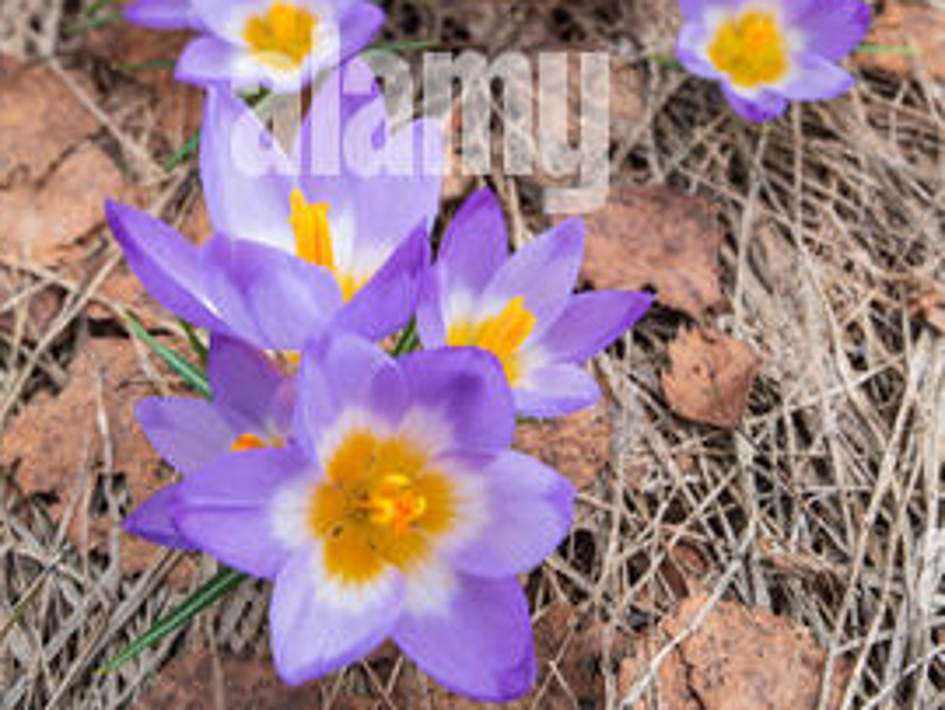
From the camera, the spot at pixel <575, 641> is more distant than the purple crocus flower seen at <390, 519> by 38 mm.
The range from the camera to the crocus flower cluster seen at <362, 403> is 213 mm.
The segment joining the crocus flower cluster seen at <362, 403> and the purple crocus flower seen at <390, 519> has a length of 17 mm.
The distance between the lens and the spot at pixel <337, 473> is 217 mm.
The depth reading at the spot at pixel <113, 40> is 336 mm.
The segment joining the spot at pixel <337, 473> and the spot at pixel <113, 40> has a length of 151 mm.
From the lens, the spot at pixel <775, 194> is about 302 mm away.
